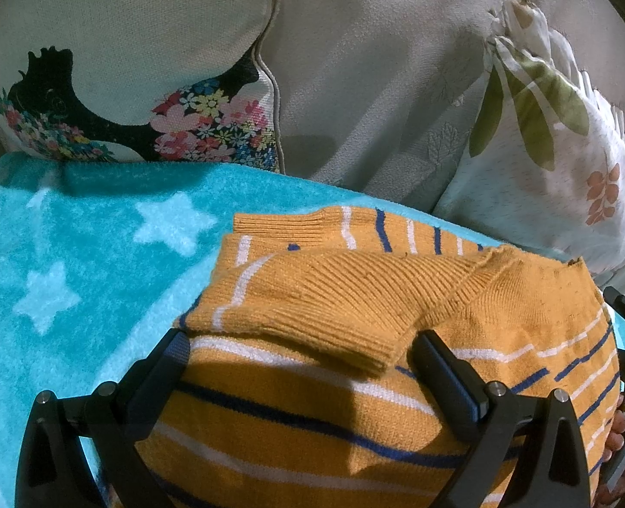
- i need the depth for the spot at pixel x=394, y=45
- Around 5.8 in
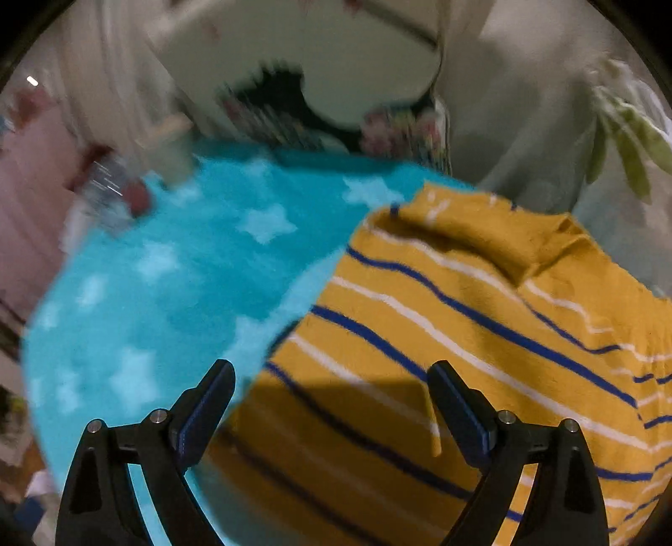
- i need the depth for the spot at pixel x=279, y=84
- Around 6.9 in
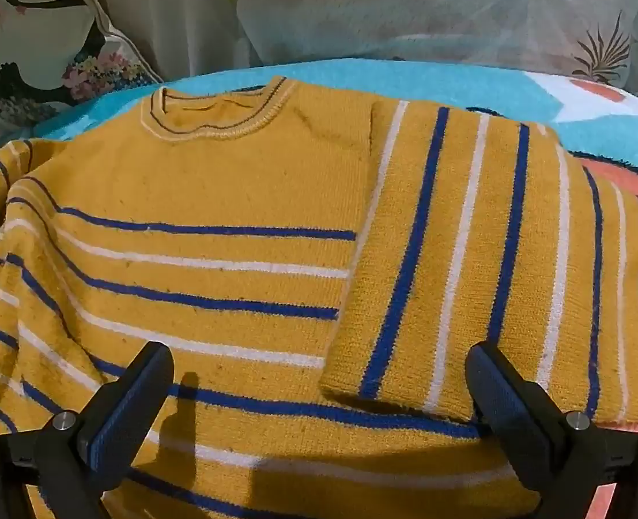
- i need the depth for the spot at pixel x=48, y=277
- Around 5.5 in
